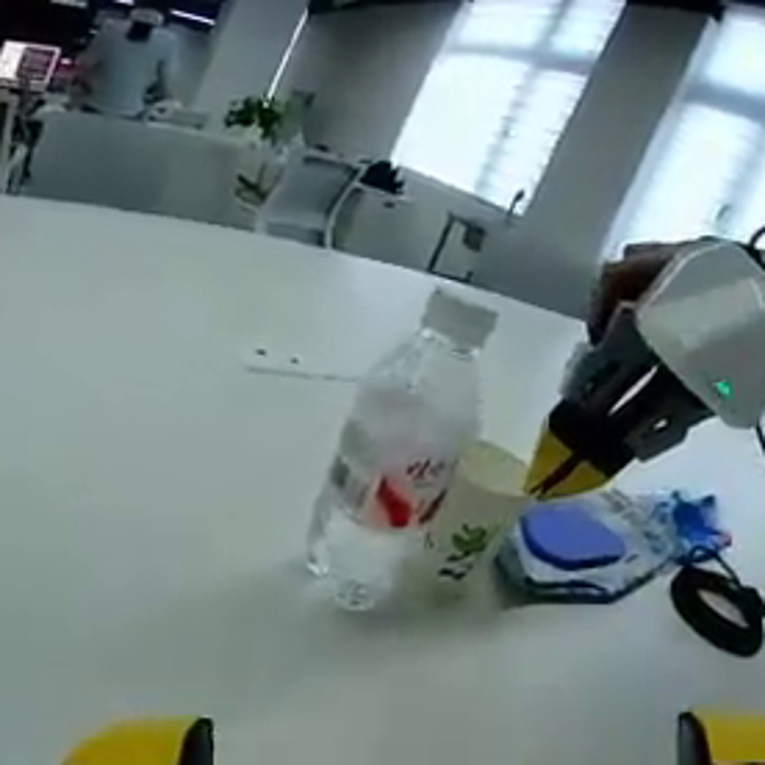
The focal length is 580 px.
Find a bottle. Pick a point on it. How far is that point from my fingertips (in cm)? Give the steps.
Where the fingertips would meet: at (436, 689), depth ≈ 12.4 cm
Bottle: at (414, 417), depth ≈ 26.4 cm
Ahead = object depth − fingertip depth = 26.4 − 12.4 = 14.0 cm
Right of the fingertips ≈ -1.2 cm
Down from the fingertips ≈ -7.2 cm
Straight-line distance = √(ahead² + right² + down²) = √(14.0² + (-1.2)² + (-7.2)²) = 15.8 cm
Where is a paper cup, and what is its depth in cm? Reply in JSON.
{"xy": [489, 491], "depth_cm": 32.3}
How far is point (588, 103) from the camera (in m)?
2.92
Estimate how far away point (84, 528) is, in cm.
27.3
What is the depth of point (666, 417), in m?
0.32
